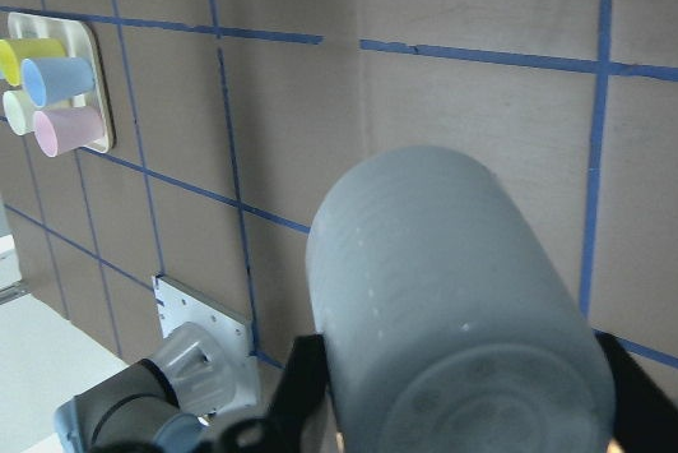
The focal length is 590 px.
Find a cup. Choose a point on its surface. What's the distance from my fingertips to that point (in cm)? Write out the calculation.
Where the fingertips would meet: at (453, 360), depth: about 16.0 cm
Cup: at (64, 130), depth: about 93.8 cm
Ahead = object depth - fingertip depth = 93.8 - 16.0 = 77.8 cm
Right of the fingertips: about -56.1 cm
Down from the fingertips: about -8.3 cm
Straight-line distance = sqrt(ahead^2 + right^2 + down^2) = sqrt(77.8^2 + (-56.1)^2 + (-8.3)^2) = 96.3 cm
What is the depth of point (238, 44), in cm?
72.2
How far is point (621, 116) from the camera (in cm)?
46.4
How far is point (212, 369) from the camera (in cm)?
91.2
